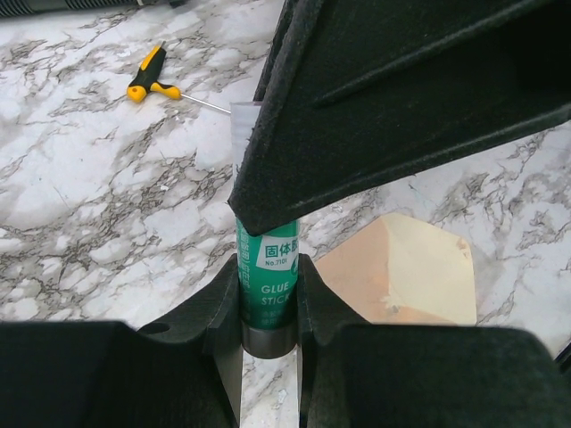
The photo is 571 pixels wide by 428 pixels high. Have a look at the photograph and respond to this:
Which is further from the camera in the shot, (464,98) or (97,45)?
(97,45)

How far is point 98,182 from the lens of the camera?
369mm

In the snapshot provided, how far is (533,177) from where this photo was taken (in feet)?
1.495

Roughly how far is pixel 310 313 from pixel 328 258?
0.301m

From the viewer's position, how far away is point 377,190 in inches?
16.36

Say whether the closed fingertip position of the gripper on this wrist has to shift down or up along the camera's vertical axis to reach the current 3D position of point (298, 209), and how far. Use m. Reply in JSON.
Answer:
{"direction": "up", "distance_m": 0.021}

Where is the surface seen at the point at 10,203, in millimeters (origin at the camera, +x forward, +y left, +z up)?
(350, 282, 15)

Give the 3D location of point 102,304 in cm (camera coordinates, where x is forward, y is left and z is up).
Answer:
(33.6, 18.1, -8.4)

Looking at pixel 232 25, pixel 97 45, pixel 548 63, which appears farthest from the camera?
pixel 232 25

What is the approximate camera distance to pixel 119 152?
382 mm

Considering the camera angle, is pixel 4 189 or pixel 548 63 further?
pixel 4 189

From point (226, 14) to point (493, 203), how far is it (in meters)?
0.422

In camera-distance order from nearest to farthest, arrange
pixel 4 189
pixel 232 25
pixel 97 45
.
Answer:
1. pixel 4 189
2. pixel 97 45
3. pixel 232 25

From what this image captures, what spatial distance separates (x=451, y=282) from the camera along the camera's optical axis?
39.0cm

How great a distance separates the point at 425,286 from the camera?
1.267 ft

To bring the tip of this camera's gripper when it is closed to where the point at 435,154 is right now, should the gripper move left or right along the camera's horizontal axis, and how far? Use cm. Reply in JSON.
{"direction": "right", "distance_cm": 4.1}

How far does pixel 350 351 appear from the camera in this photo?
0.103ft

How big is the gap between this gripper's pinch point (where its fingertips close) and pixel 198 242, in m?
0.235

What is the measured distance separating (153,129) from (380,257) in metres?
0.294

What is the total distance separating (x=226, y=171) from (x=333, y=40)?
1.080 ft

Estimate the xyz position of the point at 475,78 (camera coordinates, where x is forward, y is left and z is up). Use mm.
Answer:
(77, -41, 31)

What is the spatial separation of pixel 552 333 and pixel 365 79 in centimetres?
46.0

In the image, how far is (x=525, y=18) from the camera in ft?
0.220

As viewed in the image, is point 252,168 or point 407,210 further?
point 407,210

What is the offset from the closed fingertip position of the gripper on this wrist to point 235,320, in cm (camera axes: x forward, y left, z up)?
(-7.0, 0.5, -0.4)

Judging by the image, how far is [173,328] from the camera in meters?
0.073

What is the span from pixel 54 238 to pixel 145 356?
1.266 feet
